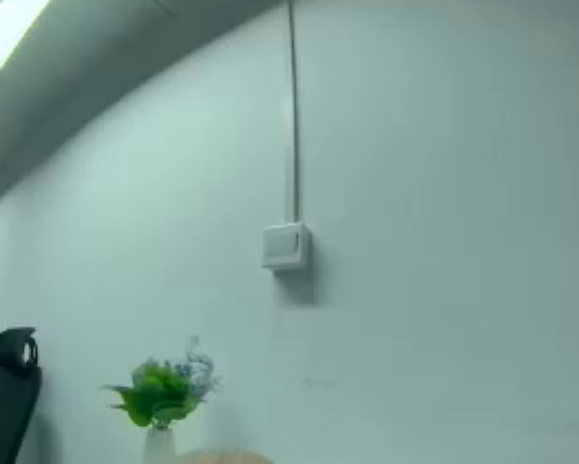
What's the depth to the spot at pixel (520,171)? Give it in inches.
22 in.
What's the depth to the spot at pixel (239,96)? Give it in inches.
39 in.
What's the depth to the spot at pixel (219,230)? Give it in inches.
33 in.
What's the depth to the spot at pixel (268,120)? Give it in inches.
35 in.
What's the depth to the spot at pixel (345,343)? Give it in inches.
23 in.
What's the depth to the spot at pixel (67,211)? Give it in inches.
55 in.
